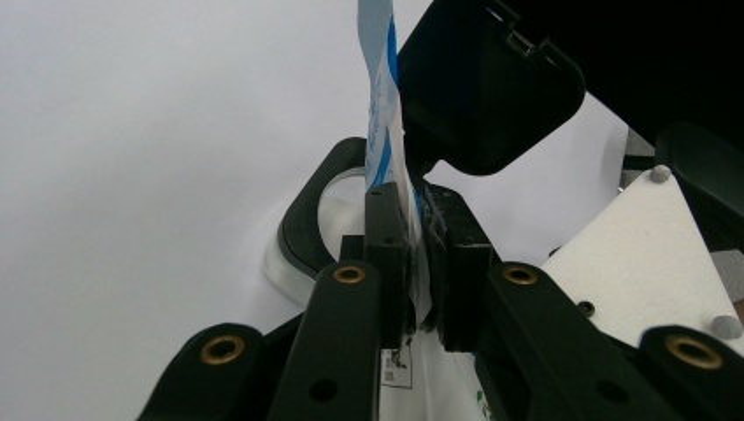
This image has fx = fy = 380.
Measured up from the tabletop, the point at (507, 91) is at 137 mm.
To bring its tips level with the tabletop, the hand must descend 142 mm.
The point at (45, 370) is 0 mm above the tabletop.
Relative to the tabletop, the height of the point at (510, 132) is 124 mm.
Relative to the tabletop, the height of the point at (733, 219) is 52 mm.
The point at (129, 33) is 0 mm above the tabletop.
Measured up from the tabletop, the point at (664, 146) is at 49 mm.
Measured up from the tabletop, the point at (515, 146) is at 120 mm.
